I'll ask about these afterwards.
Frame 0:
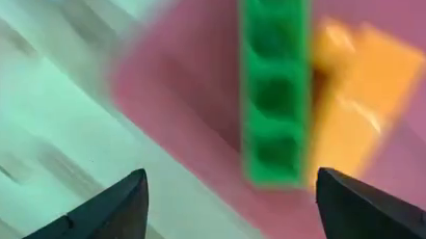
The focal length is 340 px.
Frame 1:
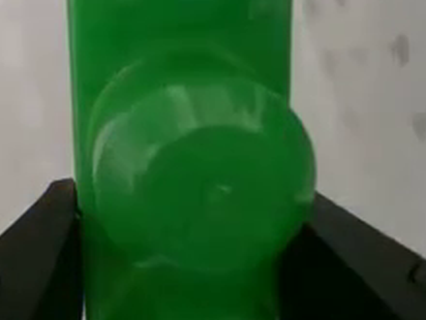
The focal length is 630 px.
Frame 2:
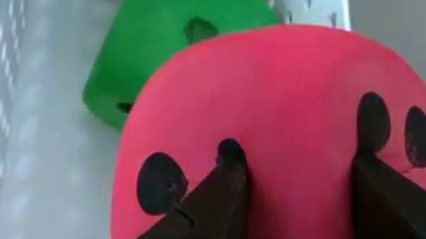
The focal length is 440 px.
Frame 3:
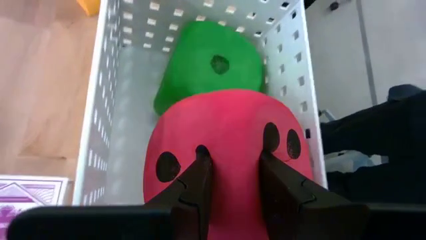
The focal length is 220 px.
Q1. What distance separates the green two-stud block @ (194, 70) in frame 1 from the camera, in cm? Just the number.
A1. 7.9

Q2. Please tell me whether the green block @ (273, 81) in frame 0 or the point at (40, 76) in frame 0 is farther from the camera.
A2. point at (40, 76) in frame 0

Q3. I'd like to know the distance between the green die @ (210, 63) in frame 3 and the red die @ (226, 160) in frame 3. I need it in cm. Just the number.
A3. 10.1

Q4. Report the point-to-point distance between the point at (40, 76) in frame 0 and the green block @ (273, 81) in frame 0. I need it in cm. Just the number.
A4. 15.2

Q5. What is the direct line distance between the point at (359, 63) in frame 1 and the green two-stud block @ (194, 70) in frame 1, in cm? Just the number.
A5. 12.5

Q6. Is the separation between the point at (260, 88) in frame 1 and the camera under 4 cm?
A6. Nope.

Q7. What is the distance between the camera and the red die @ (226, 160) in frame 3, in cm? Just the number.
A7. 9.3

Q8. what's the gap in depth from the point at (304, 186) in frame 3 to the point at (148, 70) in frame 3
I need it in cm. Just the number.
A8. 16.3

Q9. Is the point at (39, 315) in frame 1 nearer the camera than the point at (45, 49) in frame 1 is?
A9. Yep.

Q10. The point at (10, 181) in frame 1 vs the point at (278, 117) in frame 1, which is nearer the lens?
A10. point at (278, 117) in frame 1

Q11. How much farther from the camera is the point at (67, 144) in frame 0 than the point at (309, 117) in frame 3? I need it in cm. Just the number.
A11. 7.9

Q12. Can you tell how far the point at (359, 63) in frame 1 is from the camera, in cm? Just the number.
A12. 19.5

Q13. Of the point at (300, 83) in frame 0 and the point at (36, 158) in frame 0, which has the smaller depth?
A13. point at (300, 83) in frame 0

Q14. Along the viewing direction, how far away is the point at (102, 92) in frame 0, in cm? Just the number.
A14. 22.4

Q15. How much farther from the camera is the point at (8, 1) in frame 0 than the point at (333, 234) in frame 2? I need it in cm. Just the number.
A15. 12.5

